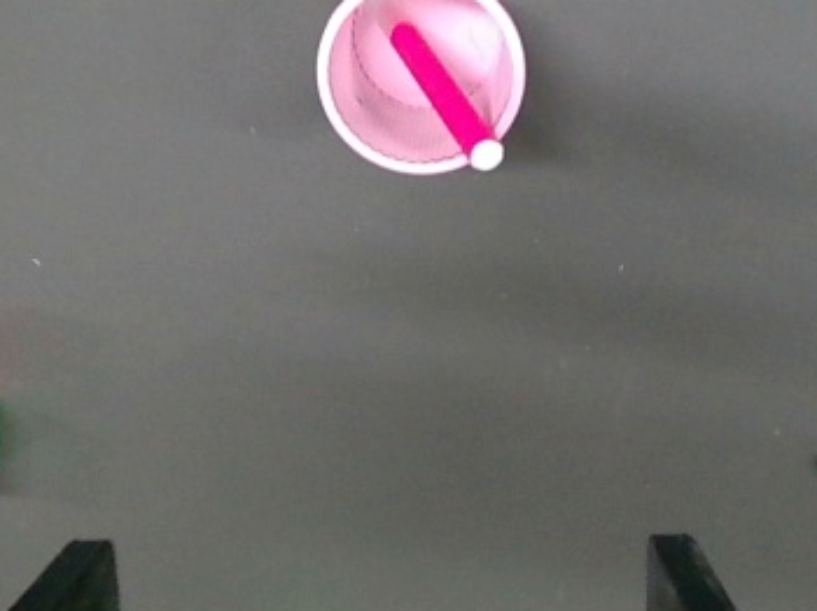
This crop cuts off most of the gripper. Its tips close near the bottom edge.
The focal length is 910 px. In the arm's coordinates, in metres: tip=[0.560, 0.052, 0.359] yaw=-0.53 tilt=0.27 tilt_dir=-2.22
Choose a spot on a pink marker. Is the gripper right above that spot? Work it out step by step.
Pink marker: pixel (470, 129)
Where the gripper would land: (444, 139)
Error right in the image ≈ 0.016 m
Error up in the image ≈ 0.030 m
Image right, in the arm's axes = (cos(yaw), sin(yaw)) = (cos(-0.53), sin(-0.53)) = (0.863, -0.506)
Image up, in the arm's axes = (-sin(yaw), cos(yaw)) = (0.506, 0.863)
Move = error right × image right + error up × image up = 0.016 × (0.863, -0.506) + 0.030 × (0.506, 0.863) = (0.029, 0.018) m
Goal = tip + move = (0.560, 0.052) + (0.029, 0.018) = (0.589, 0.070) m
Length of the move = √(0.029² + 0.018²) = 0.034 m
Lined up (within 0.02 m)? 0.034 ≥ 0.02, so no
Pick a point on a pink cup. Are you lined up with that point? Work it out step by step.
Pink cup: pixel (397, 117)
Where the gripper would land: (444, 139)
Error right in the image ≈ -0.022 m
Error up in the image ≈ 0.020 m
Image right, in the arm's axes = (cos(yaw), sin(yaw)) = (cos(-0.53), sin(-0.53)) = (0.863, -0.506)
Image up, in the arm's axes = (-sin(yaw), cos(yaw)) = (0.506, 0.863)
Move = error right × image right + error up × image up = -0.022 × (0.863, -0.506) + 0.020 × (0.506, 0.863) = (-0.009, 0.028) m
Goal = tip + move = (0.560, 0.052) + (-0.009, 0.028) = (0.551, 0.080) m
Length of the move = √((-0.009)² + 0.028²) = 0.029 m
Lined up (within 0.02 m)? 0.029 ≥ 0.02, so no
